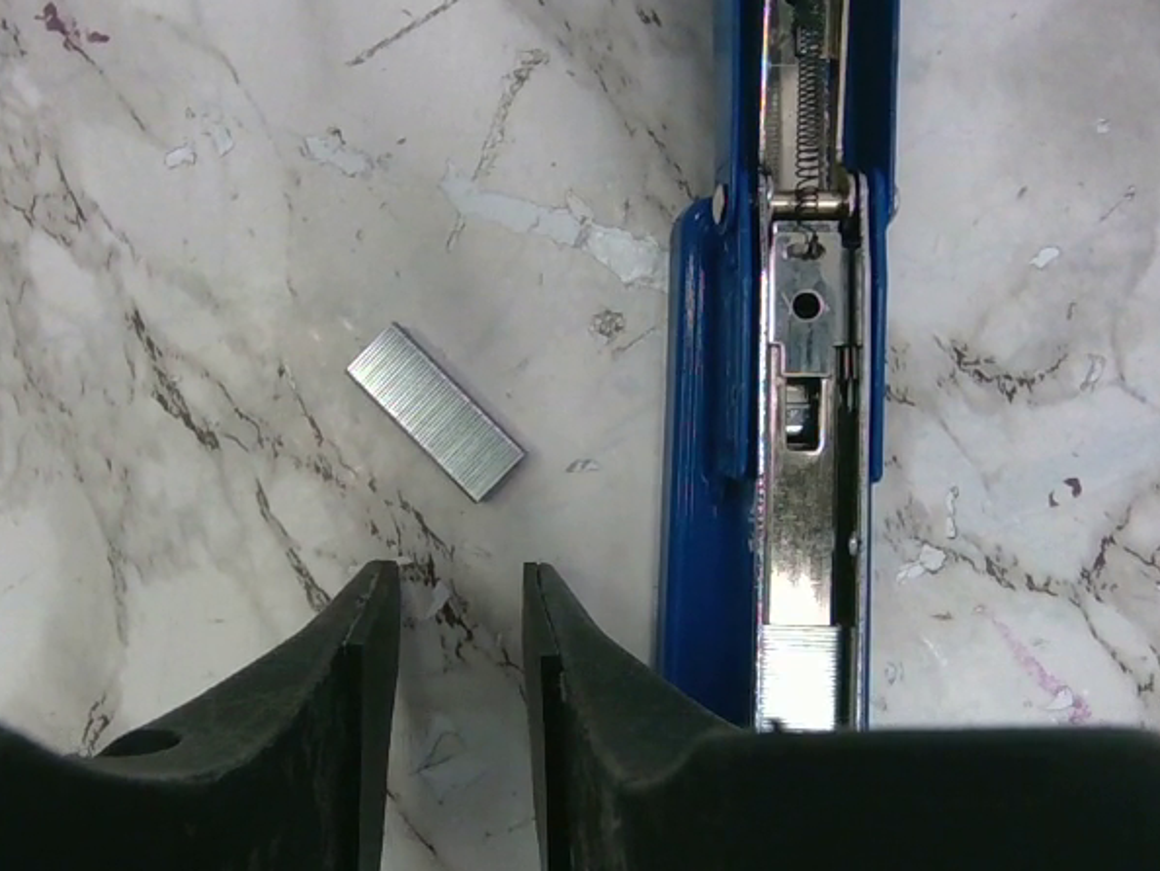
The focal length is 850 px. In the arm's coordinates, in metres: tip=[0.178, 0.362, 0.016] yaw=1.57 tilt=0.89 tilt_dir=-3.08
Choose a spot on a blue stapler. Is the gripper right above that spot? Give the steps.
Blue stapler: pixel (780, 245)
Where the gripper would land: (468, 577)
Gap right in the picture ~ 0.049 m
Gap up in the picture ~ 0.052 m
Picture right, in the arm's axes = (cos(yaw), sin(yaw)) = (cos(1.57), sin(1.57)) = (0.001, 1.000)
Picture up, in the arm's axes = (-sin(yaw), cos(yaw)) = (-1.000, 0.001)
Move = gap right * picture right + gap up * picture up = 0.049 * (0.001, 1.000) + 0.052 * (-1.000, 0.001) = (-0.052, 0.049) m
New position = tip + move = (0.178, 0.362) + (-0.052, 0.049) = (0.126, 0.411) m
Length of the move = sqrt((-0.052)**2 + 0.049**2) = 0.071 m
Lined up (within 0.02 m)? 0.071 >= 0.02, so no
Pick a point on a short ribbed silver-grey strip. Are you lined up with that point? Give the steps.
Short ribbed silver-grey strip: pixel (395, 372)
Where the gripper would land: (468, 577)
Gap right in the picture ~ -0.013 m
Gap up in the picture ~ 0.038 m
Picture right, in the arm's axes = (cos(yaw), sin(yaw)) = (cos(1.57), sin(1.57)) = (0.001, 1.000)
Picture up, in the arm's axes = (-sin(yaw), cos(yaw)) = (-1.000, 0.001)
Move = gap right * picture right + gap up * picture up = -0.013 * (0.001, 1.000) + 0.038 * (-1.000, 0.001) = (-0.038, -0.013) m
New position = tip + move = (0.178, 0.362) + (-0.038, -0.013) = (0.140, 0.349) m
Length of the move = sqrt((-0.038)**2 + (-0.013)**2) = 0.040 m
Lined up (within 0.02 m)? 0.040 >= 0.02, so no
